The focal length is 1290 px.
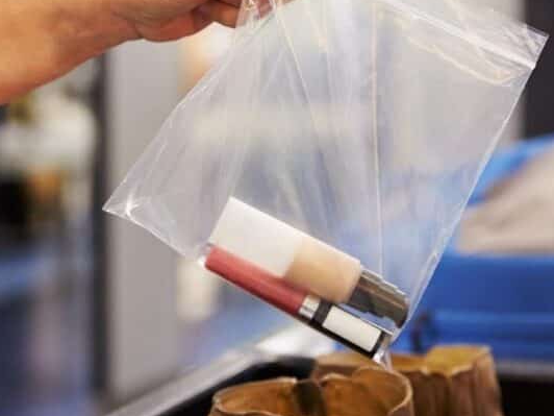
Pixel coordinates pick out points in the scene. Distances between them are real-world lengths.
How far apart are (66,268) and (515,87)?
4990 mm

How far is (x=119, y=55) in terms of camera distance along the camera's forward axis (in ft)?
11.0

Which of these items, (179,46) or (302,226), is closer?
(302,226)

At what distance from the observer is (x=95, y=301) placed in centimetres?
346

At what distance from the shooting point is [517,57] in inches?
27.5

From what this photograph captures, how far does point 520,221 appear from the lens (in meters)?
1.23

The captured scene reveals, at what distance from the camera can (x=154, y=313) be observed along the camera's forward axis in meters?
3.53

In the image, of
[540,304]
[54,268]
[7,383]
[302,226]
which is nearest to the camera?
[302,226]

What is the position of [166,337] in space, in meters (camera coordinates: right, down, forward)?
(-0.31, 0.36, 3.58)

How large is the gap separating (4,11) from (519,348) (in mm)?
610

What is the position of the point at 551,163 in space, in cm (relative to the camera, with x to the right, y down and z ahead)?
(29, -5, 136)

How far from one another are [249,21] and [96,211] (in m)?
2.76

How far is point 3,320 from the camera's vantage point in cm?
451

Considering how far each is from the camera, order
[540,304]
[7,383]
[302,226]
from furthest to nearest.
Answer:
[7,383] > [540,304] > [302,226]

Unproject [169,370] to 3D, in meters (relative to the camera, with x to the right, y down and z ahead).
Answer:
(-0.30, 0.46, 3.62)

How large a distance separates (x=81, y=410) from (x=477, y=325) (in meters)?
2.32

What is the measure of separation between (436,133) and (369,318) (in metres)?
0.12

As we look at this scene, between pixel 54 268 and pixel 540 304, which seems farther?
pixel 54 268

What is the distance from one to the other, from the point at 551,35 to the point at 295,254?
5.84 feet

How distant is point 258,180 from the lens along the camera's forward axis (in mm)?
696

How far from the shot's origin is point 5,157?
5101 millimetres

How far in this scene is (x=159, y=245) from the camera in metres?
3.49
